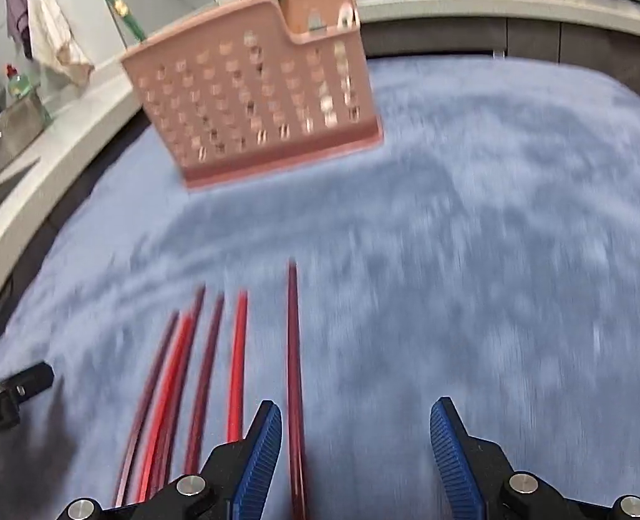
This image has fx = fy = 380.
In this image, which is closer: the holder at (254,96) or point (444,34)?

holder at (254,96)

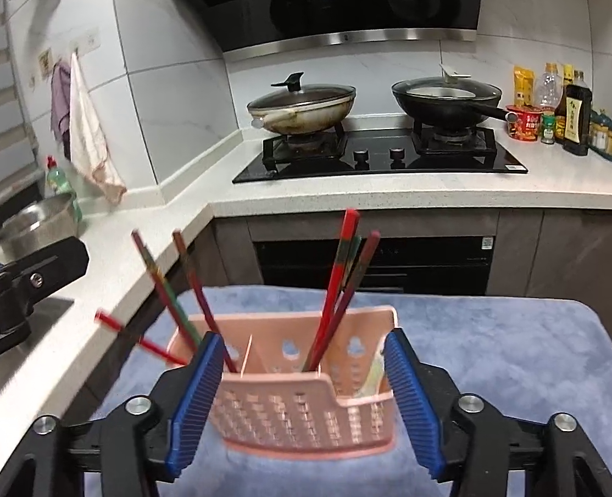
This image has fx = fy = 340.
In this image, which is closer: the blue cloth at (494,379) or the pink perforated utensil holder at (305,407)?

pink perforated utensil holder

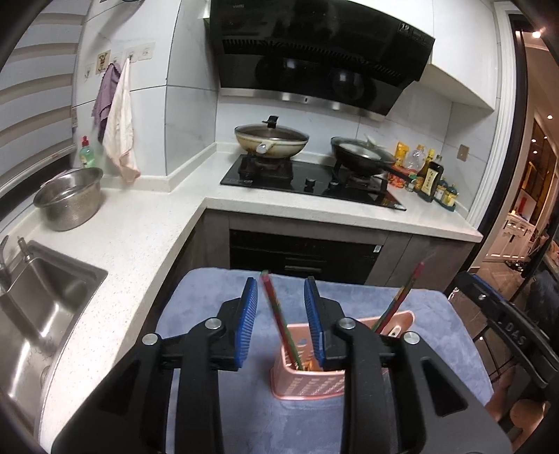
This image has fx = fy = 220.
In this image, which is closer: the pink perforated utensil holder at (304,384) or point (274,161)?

pink perforated utensil holder at (304,384)

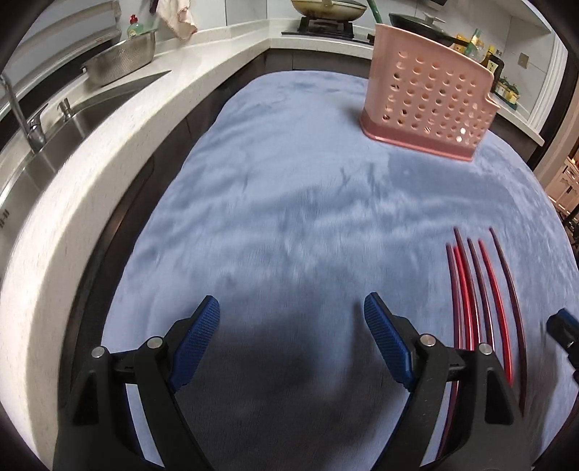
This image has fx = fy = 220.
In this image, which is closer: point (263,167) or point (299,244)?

point (299,244)

